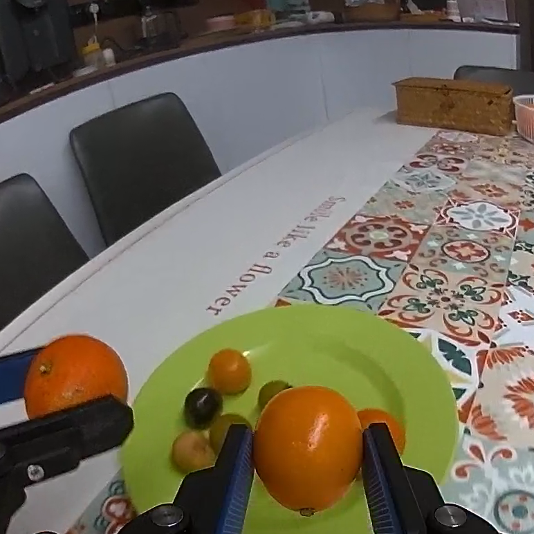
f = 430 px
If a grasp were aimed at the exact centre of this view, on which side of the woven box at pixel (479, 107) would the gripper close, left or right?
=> Left.
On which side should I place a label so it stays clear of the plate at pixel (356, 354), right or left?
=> Left.
